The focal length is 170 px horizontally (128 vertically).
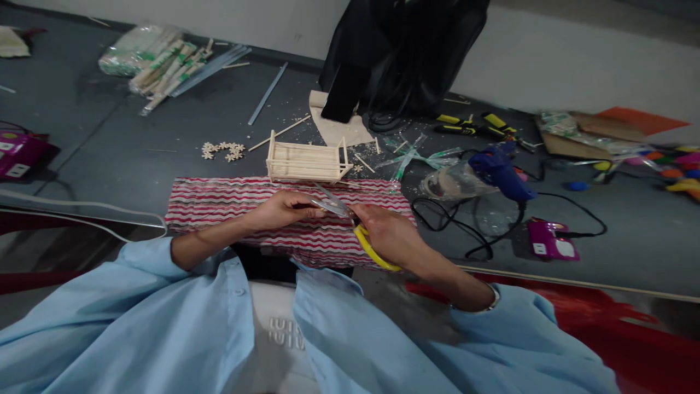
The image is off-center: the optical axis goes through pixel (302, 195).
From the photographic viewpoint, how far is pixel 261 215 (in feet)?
0.83

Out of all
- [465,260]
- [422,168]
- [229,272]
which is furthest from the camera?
[422,168]

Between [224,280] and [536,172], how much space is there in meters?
0.79

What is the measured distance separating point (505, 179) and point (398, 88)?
1.059ft

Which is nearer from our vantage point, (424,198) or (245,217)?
(245,217)

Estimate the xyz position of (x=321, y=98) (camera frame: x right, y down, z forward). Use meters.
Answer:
(0.045, -0.306, 0.411)

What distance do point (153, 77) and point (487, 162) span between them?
657mm

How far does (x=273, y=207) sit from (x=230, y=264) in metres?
0.14

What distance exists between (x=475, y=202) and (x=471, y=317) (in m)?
0.31

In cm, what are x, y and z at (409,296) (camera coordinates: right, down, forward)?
(61.2, 76.3, 99.2)

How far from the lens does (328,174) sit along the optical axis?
32.0 centimetres

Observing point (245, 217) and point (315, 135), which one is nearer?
point (245, 217)

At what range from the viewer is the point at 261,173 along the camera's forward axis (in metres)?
0.35

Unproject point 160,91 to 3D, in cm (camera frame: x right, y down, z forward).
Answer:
(-30.6, -29.7, 37.3)

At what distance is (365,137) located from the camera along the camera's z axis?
1.348ft

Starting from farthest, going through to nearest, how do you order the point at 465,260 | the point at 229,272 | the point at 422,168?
1. the point at 422,168
2. the point at 465,260
3. the point at 229,272

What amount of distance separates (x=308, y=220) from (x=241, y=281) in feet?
0.50

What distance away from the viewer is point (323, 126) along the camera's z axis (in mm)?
408

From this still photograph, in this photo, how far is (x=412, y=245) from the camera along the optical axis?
23.3 cm

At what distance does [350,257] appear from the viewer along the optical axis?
1.024ft

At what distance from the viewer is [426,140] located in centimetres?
43.8

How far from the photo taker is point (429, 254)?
23.0 centimetres

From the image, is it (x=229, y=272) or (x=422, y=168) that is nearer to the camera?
(x=229, y=272)
